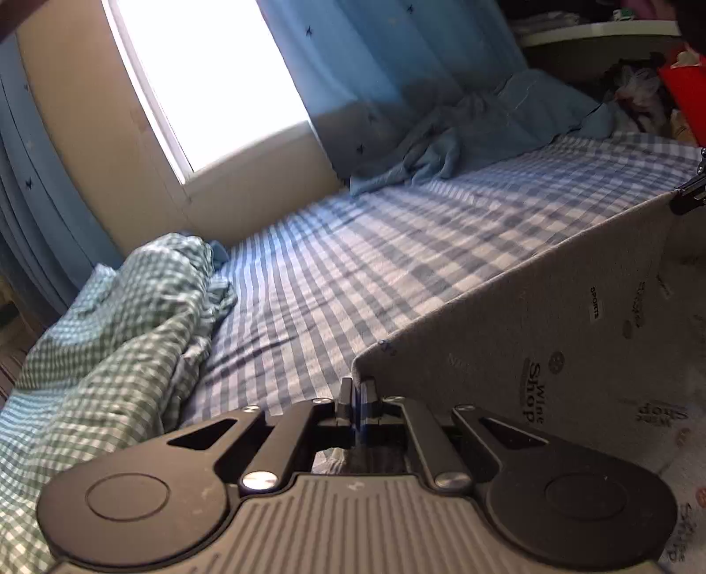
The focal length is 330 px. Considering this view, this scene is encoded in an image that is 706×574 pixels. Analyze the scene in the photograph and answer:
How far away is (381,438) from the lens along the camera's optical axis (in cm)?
9.6

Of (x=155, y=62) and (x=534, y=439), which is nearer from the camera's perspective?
(x=534, y=439)

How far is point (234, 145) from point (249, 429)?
46.25 inches

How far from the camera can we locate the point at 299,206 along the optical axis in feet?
3.614

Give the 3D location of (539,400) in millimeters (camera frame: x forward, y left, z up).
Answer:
(168, -108, -56)

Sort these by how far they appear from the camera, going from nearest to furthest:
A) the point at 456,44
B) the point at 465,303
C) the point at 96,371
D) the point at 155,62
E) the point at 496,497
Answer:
the point at 496,497, the point at 465,303, the point at 96,371, the point at 155,62, the point at 456,44

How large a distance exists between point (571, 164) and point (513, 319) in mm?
681

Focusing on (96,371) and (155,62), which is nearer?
(96,371)

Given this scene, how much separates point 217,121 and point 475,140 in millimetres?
875

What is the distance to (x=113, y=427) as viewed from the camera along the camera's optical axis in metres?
0.288

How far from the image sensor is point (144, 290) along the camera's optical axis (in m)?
0.504

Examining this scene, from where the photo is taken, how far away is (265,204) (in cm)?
106.6

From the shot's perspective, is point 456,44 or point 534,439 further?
point 456,44

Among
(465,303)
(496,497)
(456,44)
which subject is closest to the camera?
(496,497)

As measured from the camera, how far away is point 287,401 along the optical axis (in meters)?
0.360

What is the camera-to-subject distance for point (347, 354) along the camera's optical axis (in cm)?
38.9

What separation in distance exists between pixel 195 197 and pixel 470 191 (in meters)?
0.870

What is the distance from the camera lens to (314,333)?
1.484 ft

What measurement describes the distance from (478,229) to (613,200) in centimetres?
26.5

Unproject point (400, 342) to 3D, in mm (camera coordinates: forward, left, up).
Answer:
(153, -20, -17)

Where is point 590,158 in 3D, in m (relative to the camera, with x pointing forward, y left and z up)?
(0.586, -0.564, 0.358)

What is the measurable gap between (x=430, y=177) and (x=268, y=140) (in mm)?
567

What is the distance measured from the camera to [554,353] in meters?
0.172
